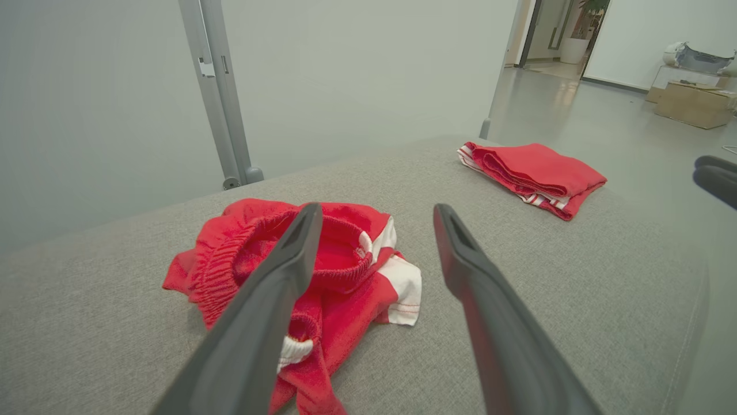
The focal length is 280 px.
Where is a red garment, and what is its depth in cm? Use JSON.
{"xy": [551, 179], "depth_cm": 40.0}
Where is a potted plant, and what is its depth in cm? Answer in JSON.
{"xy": [574, 45], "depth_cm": 369.9}
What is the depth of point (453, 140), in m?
0.61
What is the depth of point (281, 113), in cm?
69.6
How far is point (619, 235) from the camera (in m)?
0.36
